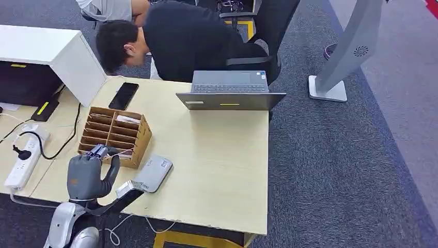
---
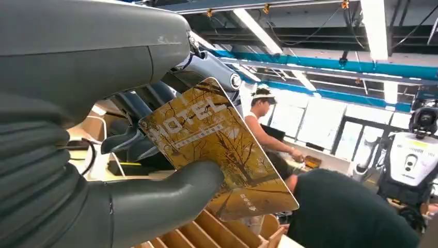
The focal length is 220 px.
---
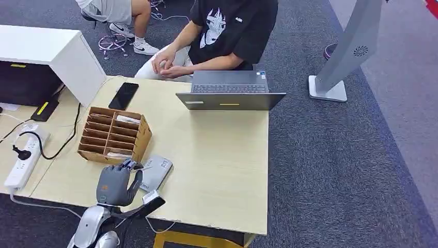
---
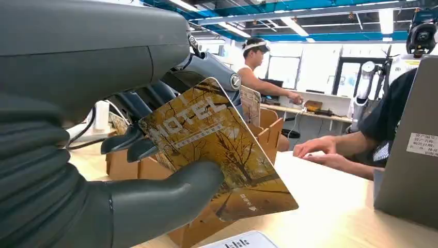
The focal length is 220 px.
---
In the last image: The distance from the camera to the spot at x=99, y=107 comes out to 496 mm.
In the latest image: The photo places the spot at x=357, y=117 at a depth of 1668 mm.
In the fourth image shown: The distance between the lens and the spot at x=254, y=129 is 287 mm.
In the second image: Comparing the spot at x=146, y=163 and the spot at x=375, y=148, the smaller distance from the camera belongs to the spot at x=146, y=163.
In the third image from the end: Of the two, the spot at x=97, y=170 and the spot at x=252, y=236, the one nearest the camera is the spot at x=252, y=236.
